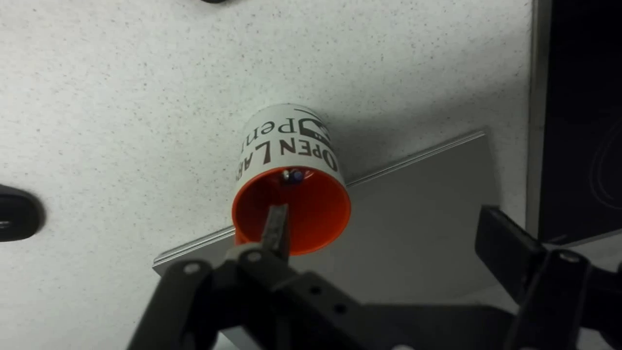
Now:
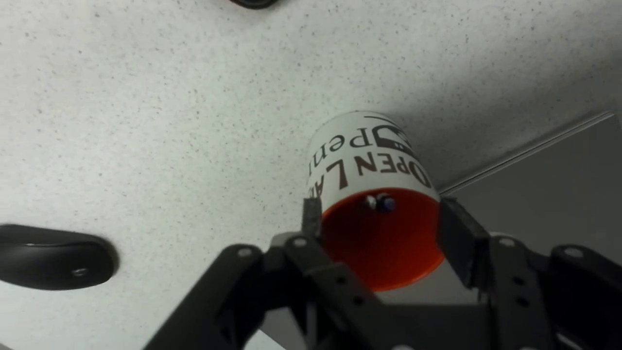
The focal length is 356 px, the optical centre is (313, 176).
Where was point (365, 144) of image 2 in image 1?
[291, 131]
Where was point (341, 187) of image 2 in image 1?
[264, 163]
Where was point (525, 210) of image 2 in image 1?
[418, 204]
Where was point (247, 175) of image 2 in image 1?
[185, 148]
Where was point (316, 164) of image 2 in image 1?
[248, 143]
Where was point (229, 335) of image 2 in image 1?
on the gripper
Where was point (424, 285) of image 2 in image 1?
[334, 262]
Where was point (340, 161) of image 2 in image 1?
[267, 142]
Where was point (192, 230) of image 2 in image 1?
[125, 194]
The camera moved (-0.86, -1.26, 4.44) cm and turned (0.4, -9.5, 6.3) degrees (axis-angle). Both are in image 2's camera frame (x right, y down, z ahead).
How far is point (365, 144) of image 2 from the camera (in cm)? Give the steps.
In image 1: (291, 131)
Lens distortion: small
Corrected for the turn = (291, 131) rotated by (-0.4, 9.5, -6.3) degrees = (345, 133)
Shift in x = 345 - 365 = -20 px
Pixels from centre = 345 - 313 = 32 px
Depth = (focal length * move right - pixels from centre * move ahead) / shift = (356 * (-0.86) - 32 * 4.44) / (-20) = (-306.16 - 142.08) / (-20) = -448.24 / (-20) = 22.4 cm
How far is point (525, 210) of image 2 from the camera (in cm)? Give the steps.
In image 1: (418, 204)
Lens distortion: small
Corrected for the turn = (418, 204) rotated by (-0.4, 9.5, -6.3) degrees = (489, 193)
Shift in x = 489 - 525 = -36 px
Pixels from centre = 489 - 313 = 176 px
Depth = (focal length * move right - pixels from centre * move ahead) / shift = (356 * (-0.86) - 176 * 4.44) / (-36) = (-306.16 - 781.44) / (-36) = -1087.6 / (-36) = 30.2 cm
